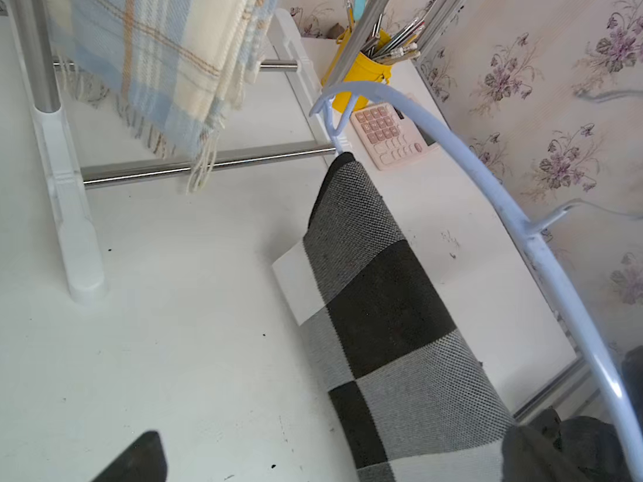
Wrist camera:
Prompt: In the direction the fingers point, how far is the cloth near x=426, y=419 ahead of the jaws, in centimeters? Answer in JSON.
Response: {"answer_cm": 14.8}

Prompt: Is the cloth near x=426, y=419 to the gripper's left or to its right? Answer in JSON.
Response: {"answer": "right"}

